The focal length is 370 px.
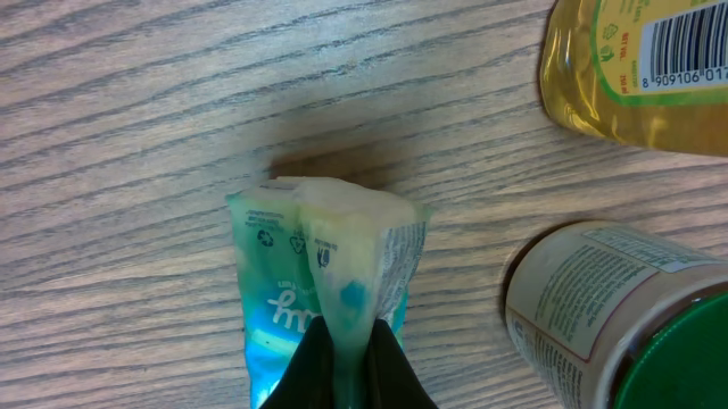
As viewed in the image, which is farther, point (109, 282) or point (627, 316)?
point (109, 282)

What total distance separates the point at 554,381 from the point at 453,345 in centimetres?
4.5

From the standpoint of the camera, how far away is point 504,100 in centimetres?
13.4

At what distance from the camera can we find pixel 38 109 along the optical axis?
122 millimetres

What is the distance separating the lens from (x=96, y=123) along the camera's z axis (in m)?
0.12

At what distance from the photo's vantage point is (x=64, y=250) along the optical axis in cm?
13.2

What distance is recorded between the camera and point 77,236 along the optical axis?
0.431ft

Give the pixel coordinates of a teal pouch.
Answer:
(330,261)

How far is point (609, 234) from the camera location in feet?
0.41

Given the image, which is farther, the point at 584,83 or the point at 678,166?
the point at 678,166

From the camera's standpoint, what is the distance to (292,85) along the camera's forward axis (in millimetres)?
127

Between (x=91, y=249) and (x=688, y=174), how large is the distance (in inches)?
9.10

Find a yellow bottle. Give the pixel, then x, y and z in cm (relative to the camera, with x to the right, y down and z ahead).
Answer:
[637, 68], at (7.0, -3.4, 9.2)

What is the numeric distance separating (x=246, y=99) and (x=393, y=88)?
5.1 centimetres

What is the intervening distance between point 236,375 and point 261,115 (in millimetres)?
104

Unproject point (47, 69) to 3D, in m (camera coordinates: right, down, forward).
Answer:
(-0.103, -0.044, 0.119)

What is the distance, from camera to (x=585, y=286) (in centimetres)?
11.0

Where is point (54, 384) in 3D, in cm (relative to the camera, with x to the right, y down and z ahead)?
(-12.0, 7.1, 14.2)

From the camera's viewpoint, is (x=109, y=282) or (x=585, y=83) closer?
(x=585, y=83)

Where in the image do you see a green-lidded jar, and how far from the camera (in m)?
(615,318), 0.096 m
